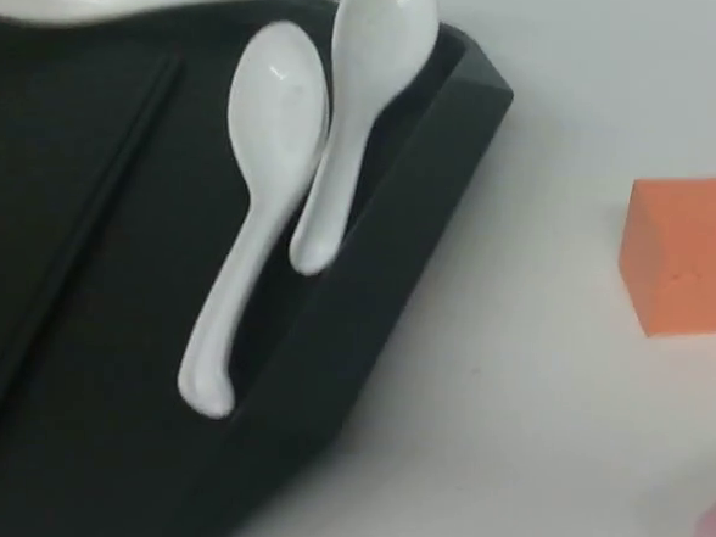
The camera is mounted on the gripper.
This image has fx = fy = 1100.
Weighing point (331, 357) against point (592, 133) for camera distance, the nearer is point (331, 357).
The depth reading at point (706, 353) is 31.5 centimeters.
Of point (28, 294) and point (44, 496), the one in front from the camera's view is point (44, 496).
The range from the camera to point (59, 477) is 28.0 centimeters.
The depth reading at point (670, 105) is 41.2 centimeters.
